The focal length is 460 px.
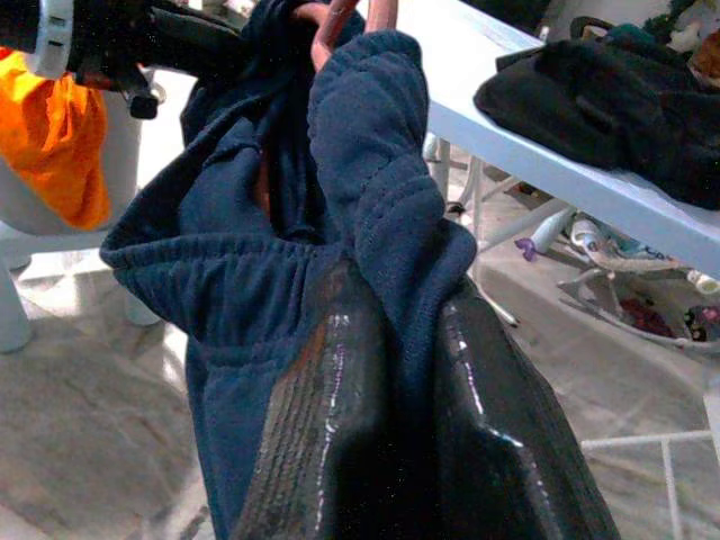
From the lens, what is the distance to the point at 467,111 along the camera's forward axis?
0.573 meters

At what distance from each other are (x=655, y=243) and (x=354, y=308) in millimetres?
588

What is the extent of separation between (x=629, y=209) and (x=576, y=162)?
8.3 centimetres

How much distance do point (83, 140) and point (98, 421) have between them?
0.554 meters

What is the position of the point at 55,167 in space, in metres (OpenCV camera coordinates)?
(-0.417, -0.136, 0.624)

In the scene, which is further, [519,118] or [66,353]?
[66,353]

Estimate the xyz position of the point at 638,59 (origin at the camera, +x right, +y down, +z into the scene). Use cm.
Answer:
(36.2, -26.8, 58.7)

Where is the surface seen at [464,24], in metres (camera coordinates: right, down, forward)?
(0.227, -0.523, 0.981)

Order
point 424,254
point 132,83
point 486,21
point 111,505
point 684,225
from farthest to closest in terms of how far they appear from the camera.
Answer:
point 486,21
point 111,505
point 684,225
point 132,83
point 424,254

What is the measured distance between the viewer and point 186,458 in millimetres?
883

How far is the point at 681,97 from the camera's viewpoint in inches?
21.37

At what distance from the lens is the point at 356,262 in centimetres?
7.7

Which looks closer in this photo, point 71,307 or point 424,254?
point 424,254

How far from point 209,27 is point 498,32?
95.9 centimetres

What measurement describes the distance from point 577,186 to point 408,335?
549 mm

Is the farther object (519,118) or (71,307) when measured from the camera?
(71,307)

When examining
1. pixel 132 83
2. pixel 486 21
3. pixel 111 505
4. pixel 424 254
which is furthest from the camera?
pixel 486 21

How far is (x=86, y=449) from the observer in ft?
2.769

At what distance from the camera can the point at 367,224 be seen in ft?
0.255

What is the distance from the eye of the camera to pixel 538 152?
1.788ft

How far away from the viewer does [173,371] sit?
0.995 metres

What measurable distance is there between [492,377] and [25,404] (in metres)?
1.069

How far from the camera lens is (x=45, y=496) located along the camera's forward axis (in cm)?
77.8
